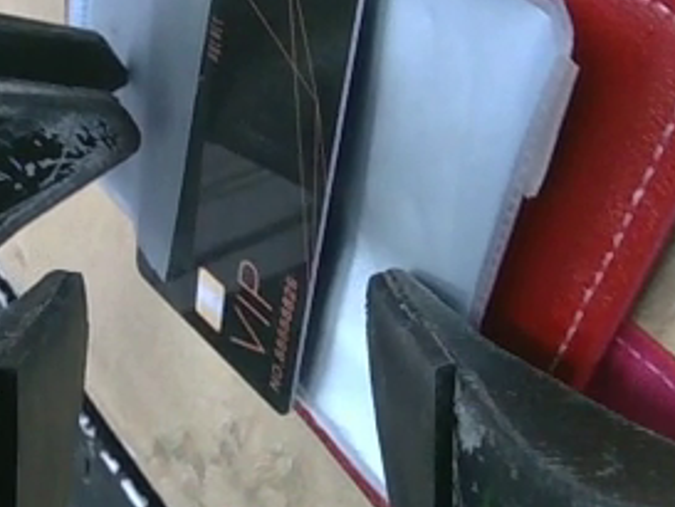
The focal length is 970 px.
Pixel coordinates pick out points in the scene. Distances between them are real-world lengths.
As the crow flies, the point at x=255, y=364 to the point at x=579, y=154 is 8.3 centimeters.
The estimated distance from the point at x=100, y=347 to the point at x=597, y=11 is 19.8 centimeters.
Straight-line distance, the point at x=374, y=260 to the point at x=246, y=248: 3.1 centimeters.
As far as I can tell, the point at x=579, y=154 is 11.8 centimeters from the camera.
